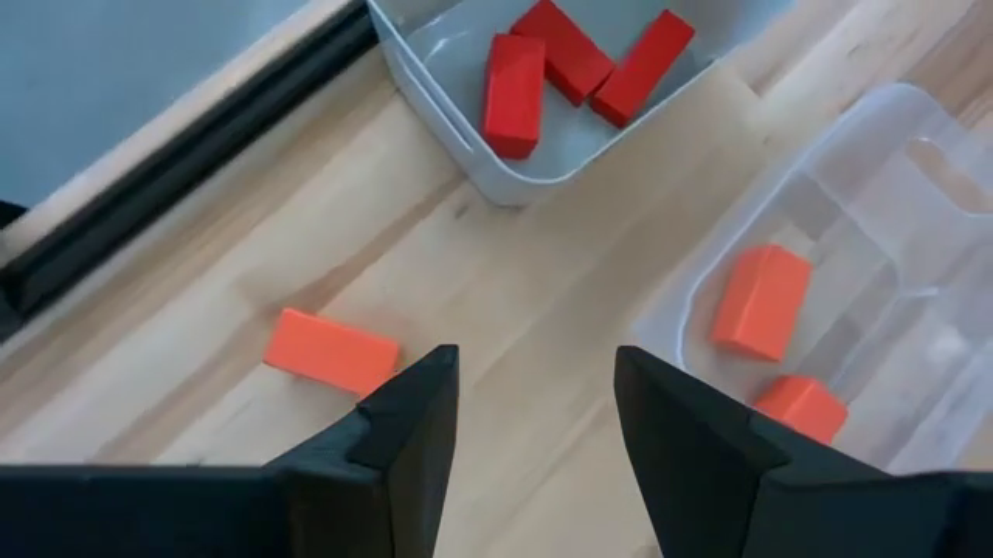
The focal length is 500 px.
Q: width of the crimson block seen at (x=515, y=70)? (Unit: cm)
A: approx. 3.0 cm
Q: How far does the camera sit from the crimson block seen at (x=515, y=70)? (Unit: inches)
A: approx. 10.8 in
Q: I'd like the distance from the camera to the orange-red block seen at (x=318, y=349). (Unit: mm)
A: approx. 246 mm
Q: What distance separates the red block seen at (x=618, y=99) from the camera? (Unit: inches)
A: approx. 11.6 in
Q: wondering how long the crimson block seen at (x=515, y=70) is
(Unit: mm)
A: approx. 66 mm
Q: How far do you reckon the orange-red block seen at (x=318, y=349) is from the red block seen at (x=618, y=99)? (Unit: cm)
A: approx. 21.7 cm
